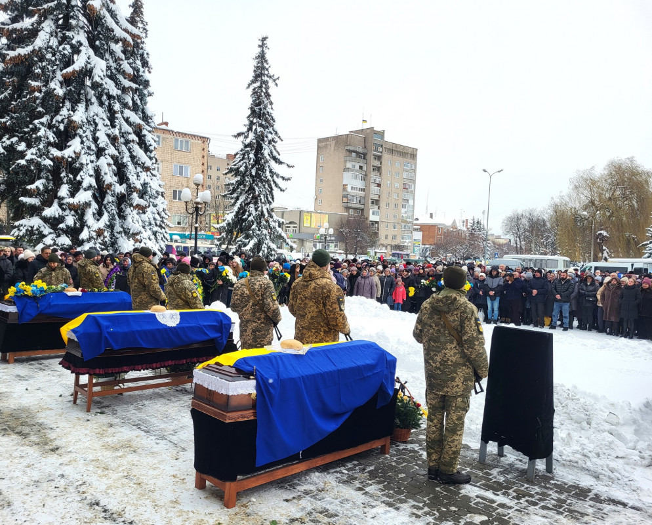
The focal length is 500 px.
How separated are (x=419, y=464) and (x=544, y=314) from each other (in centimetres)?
1231

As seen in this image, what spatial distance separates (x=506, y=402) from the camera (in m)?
5.35

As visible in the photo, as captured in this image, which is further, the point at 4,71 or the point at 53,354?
the point at 4,71

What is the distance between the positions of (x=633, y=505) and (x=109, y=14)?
22.7m

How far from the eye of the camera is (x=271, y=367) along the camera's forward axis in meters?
4.52

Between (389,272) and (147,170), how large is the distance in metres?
11.9

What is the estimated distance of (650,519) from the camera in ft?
14.5

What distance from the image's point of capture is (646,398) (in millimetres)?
7109

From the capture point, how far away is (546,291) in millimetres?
15906

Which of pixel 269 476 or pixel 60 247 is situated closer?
pixel 269 476

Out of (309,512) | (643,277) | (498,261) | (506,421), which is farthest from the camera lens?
(498,261)

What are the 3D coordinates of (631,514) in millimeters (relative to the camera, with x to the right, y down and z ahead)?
(2722, 2249, 4473)

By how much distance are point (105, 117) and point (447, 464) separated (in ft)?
62.9

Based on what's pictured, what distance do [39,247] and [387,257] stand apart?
60.1 metres

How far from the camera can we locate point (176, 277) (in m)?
8.63

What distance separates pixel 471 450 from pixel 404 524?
2098mm

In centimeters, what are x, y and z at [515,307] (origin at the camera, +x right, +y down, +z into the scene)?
(620, 147, 1639)

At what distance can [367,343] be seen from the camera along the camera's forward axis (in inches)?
225

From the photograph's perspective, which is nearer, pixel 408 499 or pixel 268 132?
pixel 408 499

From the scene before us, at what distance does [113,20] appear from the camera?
20.0 metres

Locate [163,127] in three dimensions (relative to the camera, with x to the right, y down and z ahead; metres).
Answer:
(-18.45, -15.26, 56.78)

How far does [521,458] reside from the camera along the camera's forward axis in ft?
18.9

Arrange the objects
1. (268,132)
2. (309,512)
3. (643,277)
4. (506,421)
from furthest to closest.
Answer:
(268,132)
(643,277)
(506,421)
(309,512)
